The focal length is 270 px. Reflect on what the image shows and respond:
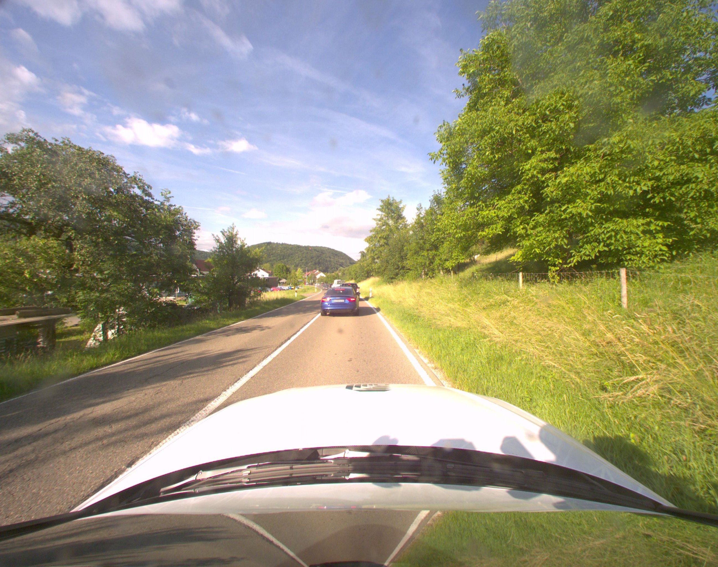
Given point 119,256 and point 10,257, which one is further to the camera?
point 119,256

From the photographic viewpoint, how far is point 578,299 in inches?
254

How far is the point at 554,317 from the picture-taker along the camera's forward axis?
5.38 metres

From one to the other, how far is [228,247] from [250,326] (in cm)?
901

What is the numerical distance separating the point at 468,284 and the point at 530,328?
9267mm

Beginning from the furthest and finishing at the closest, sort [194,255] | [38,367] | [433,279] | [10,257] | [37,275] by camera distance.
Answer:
[433,279], [194,255], [37,275], [10,257], [38,367]

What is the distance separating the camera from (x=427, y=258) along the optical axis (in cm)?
2304

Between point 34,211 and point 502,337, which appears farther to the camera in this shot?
point 34,211

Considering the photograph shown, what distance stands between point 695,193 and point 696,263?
1854mm

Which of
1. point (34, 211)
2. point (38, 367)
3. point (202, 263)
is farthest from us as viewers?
point (202, 263)

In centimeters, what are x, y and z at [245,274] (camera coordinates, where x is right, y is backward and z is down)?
(-769, -1747, -48)

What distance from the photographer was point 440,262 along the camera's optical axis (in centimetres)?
2173

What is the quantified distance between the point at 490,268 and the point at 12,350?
2218cm

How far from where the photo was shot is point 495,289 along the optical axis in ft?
33.5

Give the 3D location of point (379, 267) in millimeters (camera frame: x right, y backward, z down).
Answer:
(2472, -42238, -2289)

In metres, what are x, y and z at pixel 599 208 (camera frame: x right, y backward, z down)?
(6.77, -7.72, -2.08)

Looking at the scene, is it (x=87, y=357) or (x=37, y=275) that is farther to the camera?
(x=37, y=275)

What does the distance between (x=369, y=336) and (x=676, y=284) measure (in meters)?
7.81

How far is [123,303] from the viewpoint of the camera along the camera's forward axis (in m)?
9.14

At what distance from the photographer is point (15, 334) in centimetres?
676

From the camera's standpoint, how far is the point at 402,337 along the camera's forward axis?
7.60m

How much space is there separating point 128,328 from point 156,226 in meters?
3.87

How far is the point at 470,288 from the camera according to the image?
12.6 meters
